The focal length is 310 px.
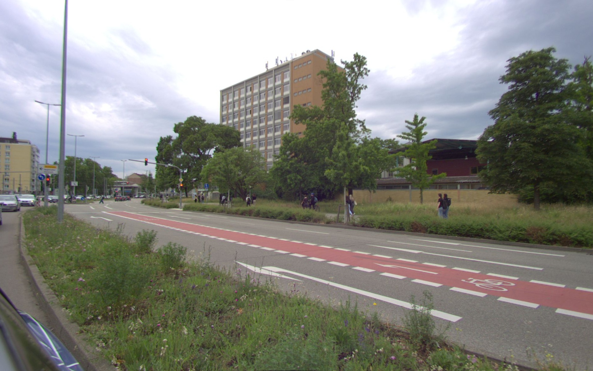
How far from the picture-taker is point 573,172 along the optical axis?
18725 mm

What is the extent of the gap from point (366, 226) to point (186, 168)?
62.3 m

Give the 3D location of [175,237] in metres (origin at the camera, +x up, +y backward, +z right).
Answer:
(-1.93, -11.48, -4.35)

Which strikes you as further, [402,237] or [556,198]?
[556,198]

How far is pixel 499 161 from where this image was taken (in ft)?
71.0

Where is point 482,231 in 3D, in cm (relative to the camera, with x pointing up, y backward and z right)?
(-184, -1238, 765)

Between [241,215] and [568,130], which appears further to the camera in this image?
[241,215]

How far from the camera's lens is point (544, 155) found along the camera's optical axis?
19.0 metres

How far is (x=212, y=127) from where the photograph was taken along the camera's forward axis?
7305 centimetres

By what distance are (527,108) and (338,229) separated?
15582 mm

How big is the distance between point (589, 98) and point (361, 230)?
21242 millimetres

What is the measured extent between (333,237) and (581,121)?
62.1 ft

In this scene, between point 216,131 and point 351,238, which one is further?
point 216,131

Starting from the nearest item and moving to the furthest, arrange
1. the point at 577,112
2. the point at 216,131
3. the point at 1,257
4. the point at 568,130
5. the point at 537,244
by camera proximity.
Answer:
the point at 1,257 < the point at 537,244 < the point at 568,130 < the point at 577,112 < the point at 216,131

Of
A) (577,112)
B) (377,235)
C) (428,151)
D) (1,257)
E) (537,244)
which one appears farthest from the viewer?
(428,151)

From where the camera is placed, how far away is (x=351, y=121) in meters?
32.6

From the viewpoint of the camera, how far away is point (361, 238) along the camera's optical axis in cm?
1241

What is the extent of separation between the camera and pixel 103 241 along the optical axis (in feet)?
29.2

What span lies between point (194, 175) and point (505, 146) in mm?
60228

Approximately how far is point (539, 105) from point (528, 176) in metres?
4.54

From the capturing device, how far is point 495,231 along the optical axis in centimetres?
1204

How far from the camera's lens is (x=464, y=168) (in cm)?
5387

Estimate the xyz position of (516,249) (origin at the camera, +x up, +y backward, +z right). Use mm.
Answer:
(-2059, -9963, 7275)
